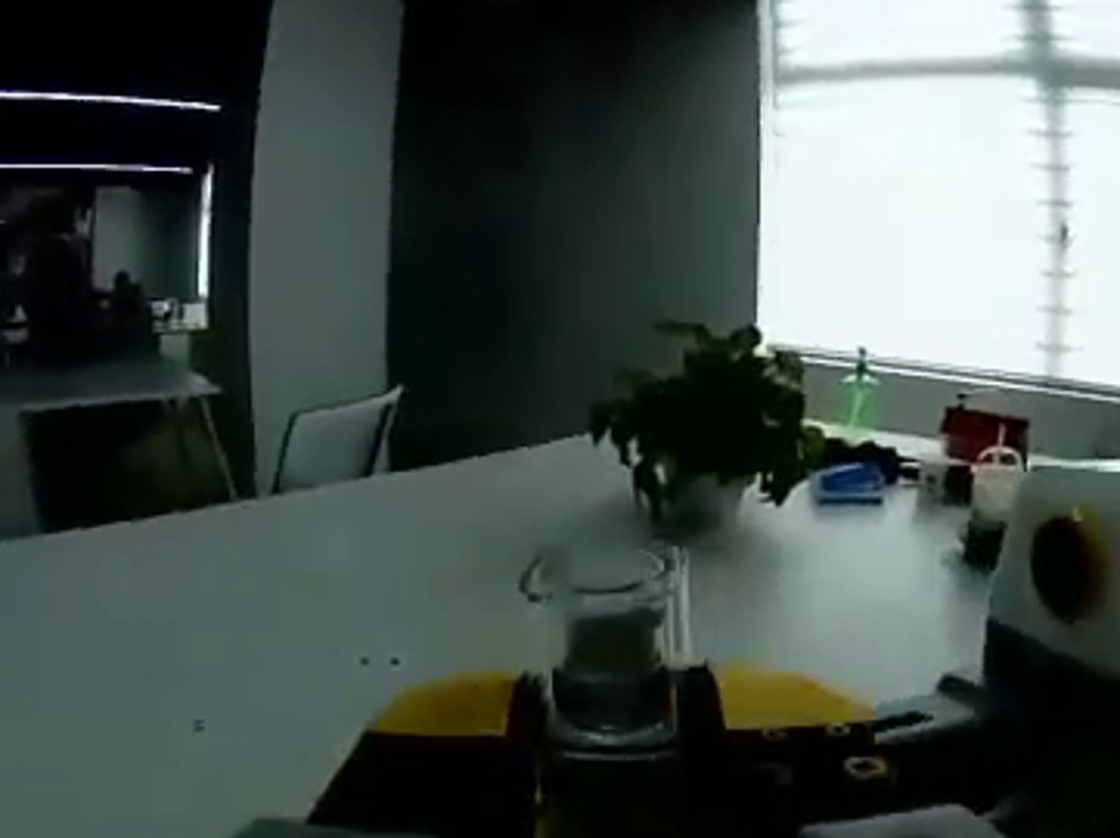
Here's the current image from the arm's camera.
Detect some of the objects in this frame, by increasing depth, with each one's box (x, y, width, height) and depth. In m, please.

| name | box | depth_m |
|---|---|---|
| green potted plant | [589, 323, 233, 208] | 1.004 |
| red box | [940, 397, 90, 65] | 1.262 |
| office chair | [270, 388, 133, 105] | 1.313 |

